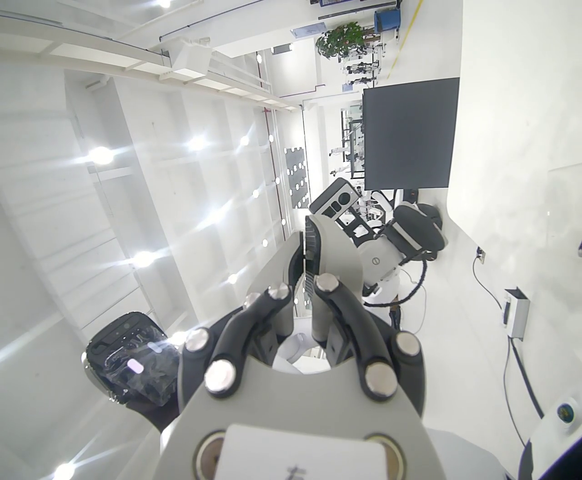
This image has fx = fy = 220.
For pixel [158, 177] and pixel [140, 334], which is farther from the camera?
pixel [158, 177]
Answer this for the image: pixel [309, 65] closer to the camera than pixel [160, 263]? Write 1 for yes and 0 for no.
0
Is pixel [287, 253] further back in the scene than pixel [117, 25]? Write 1 for yes and 0 for no.
0
Determine whether pixel [181, 306] is located at a distance greater than 2 m from the camera. Write 1 for yes and 0 for no.
1
